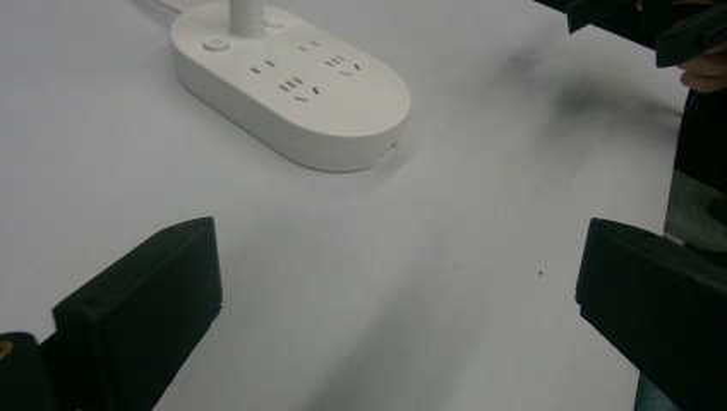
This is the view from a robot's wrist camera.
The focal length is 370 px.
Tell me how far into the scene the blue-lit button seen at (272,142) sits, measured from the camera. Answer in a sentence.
I can't answer that: there isn't a blue-lit button in the photo.
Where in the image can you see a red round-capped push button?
I don't see the red round-capped push button anywhere in the frame.
Locate a small round button with one point.
(216,45)
What's the camera depth reading for point (590,28)? Tell me briefly.
Roughly 470 millimeters from the viewpoint.
Can you tell how far point (585,154) is from the camera? Tell me briefly.
297 millimeters from the camera.
